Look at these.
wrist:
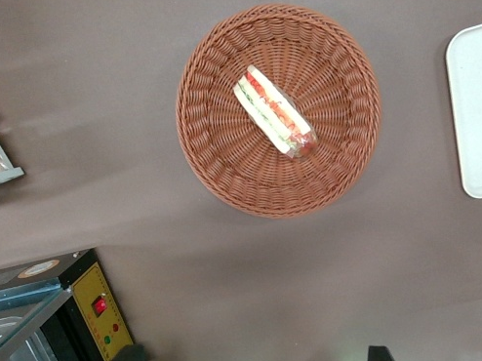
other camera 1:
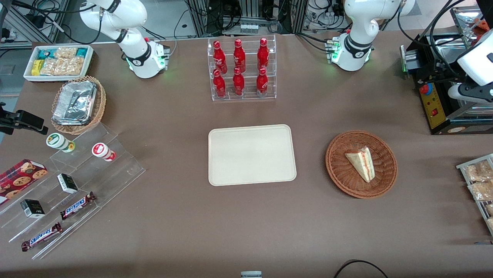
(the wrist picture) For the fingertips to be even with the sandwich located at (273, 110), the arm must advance 14.4 in.
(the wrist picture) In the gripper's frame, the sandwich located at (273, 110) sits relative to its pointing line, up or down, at 6.0 in up.
